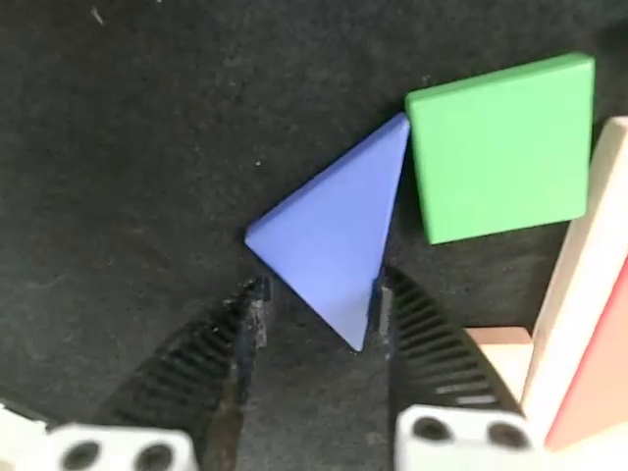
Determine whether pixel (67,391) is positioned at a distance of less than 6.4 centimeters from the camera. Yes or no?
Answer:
no
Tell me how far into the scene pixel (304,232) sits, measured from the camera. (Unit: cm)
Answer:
around 11.2 centimeters
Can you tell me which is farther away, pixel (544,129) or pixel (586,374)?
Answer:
pixel (586,374)
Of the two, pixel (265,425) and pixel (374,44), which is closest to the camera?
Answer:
pixel (374,44)
